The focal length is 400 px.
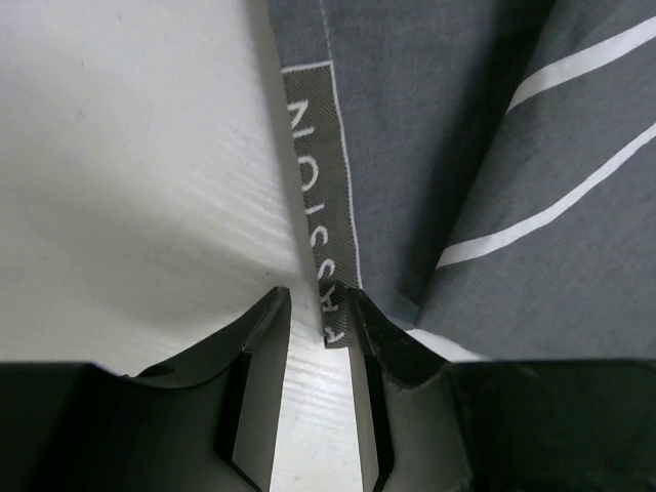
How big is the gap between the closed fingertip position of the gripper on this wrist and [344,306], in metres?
0.012

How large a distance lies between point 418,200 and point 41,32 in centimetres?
12.1

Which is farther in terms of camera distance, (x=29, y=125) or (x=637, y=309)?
(x=637, y=309)

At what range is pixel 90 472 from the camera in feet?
0.114

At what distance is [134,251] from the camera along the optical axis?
0.414ft

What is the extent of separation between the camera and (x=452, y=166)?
14.4cm

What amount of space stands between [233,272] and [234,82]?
6.1 centimetres

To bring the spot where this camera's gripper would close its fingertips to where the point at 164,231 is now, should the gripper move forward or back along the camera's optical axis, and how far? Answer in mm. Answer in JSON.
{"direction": "back", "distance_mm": 22}

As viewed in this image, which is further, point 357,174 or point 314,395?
point 314,395

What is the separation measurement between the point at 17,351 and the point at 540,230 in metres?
0.187

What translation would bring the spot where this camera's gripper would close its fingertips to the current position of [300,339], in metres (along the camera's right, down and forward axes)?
(-0.006, 0.018, 0.006)

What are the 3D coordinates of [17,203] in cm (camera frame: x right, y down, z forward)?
(-8.9, -1.4, 11.3)

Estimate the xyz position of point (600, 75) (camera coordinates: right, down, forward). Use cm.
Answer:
(8.6, -5.6, 12.7)

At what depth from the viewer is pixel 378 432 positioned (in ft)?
0.175

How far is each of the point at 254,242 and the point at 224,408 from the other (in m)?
0.080

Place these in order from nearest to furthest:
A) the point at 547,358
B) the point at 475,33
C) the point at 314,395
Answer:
the point at 475,33 < the point at 314,395 < the point at 547,358

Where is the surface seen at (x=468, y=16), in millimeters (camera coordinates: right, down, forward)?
(44, -75, 126)

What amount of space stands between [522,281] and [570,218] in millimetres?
31

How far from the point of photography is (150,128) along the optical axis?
0.117 meters

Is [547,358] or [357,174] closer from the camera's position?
[357,174]

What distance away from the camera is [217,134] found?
123mm

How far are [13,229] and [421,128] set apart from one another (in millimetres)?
129

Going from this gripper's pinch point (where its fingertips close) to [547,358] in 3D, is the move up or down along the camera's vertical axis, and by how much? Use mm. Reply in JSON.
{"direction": "down", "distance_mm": 35}

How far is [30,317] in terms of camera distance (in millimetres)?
123

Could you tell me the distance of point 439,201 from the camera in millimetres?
148

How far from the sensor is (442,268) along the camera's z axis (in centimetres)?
15.0

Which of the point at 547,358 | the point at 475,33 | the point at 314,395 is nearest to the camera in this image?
the point at 475,33
